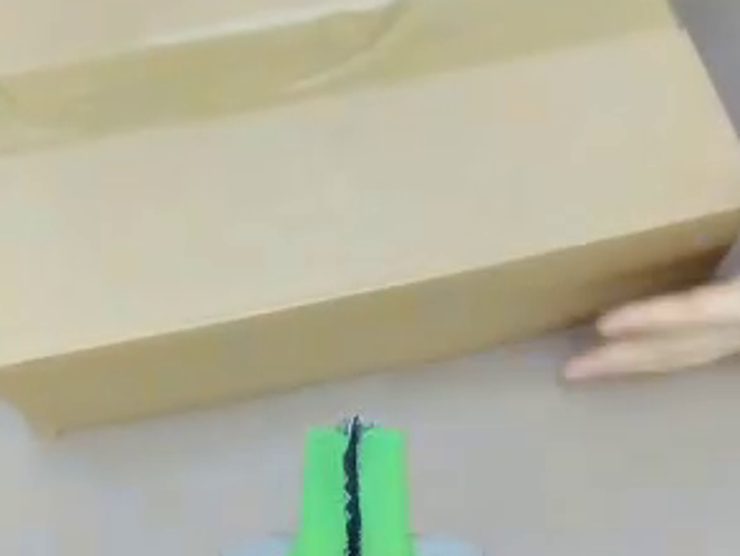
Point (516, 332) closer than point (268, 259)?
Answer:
nope
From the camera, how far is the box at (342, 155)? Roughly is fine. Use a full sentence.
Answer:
The distance from the camera to the box at (342, 155) is 381 millimetres.
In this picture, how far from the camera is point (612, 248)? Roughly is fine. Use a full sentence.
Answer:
Point (612, 248) is at a depth of 380 millimetres.
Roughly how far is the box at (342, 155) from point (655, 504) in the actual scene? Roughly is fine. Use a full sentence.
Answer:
As the crow flies, the box at (342, 155) to point (655, 504) is 228 millimetres.
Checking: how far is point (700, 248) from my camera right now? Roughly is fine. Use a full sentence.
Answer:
The distance from the camera to point (700, 248) is 408 millimetres.
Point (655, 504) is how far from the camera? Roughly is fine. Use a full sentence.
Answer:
From where the picture was taken, point (655, 504) is about 427 millimetres away.
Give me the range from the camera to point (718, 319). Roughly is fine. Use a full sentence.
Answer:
The photo places point (718, 319) at a depth of 394 millimetres.
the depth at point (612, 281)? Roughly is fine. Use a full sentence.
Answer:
Point (612, 281) sits 419 millimetres from the camera.
